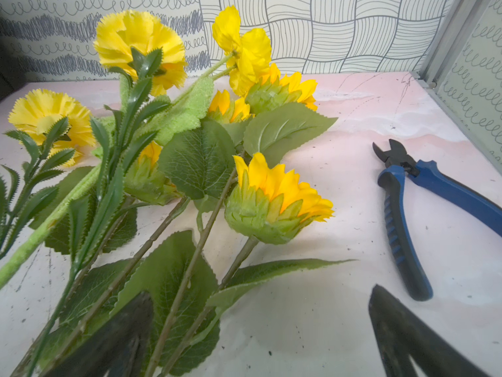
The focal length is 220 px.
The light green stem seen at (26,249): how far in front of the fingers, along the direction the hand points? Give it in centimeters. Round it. Looking down the gripper's axis, the fingertips are behind the light green stem seen at (26,249) by 3 cm.
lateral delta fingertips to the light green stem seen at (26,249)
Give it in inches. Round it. Lining my fingers up with the light green stem seen at (26,249) takes a sideways move of 5 in to the left.
